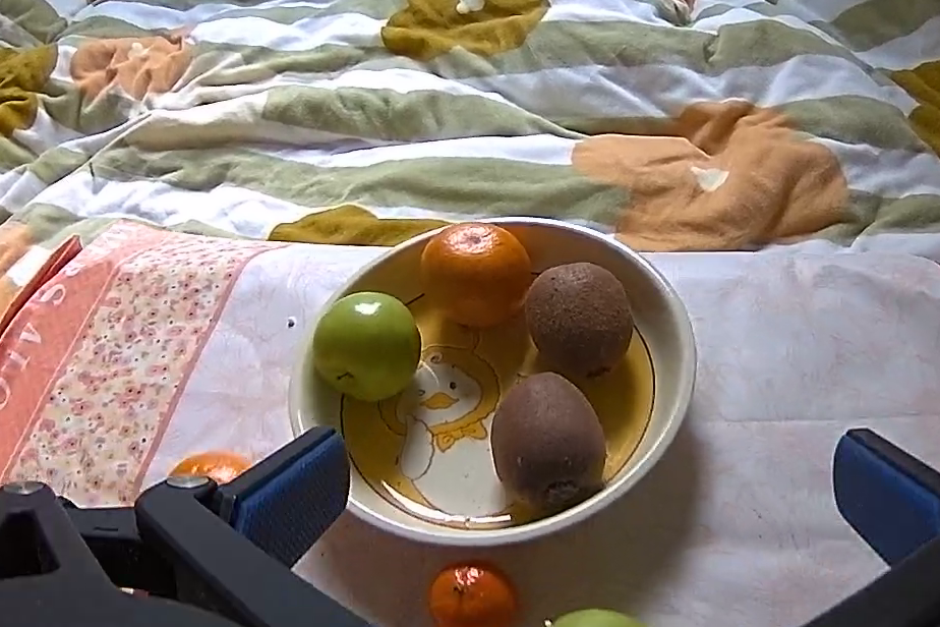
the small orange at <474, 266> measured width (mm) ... 60
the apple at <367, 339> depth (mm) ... 359
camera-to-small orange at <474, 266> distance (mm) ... 392
